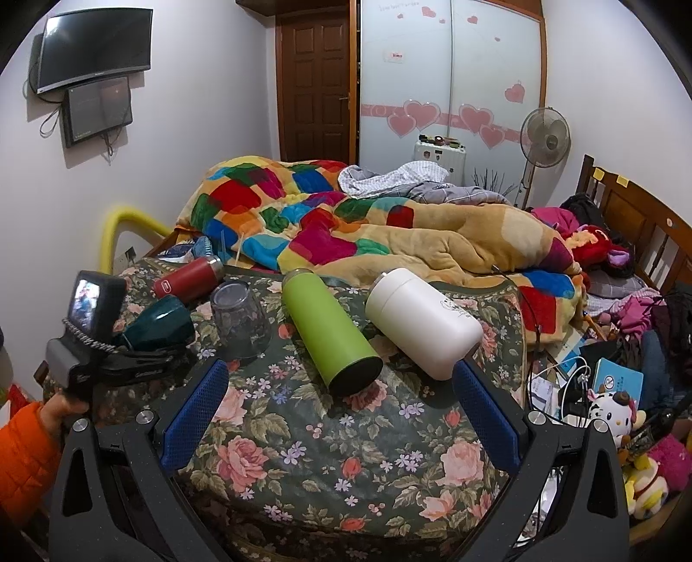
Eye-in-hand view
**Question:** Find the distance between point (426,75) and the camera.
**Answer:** Approximately 143.5 centimetres.

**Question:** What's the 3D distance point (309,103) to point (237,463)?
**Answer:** Straight line: 286.6 centimetres.

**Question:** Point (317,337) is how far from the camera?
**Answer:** The depth is 28.6 centimetres.

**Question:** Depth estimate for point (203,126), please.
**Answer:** I'd estimate 150.9 centimetres.

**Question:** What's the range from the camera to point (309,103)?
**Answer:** Its depth is about 223.6 centimetres.

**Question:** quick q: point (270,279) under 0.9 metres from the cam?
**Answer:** Yes.

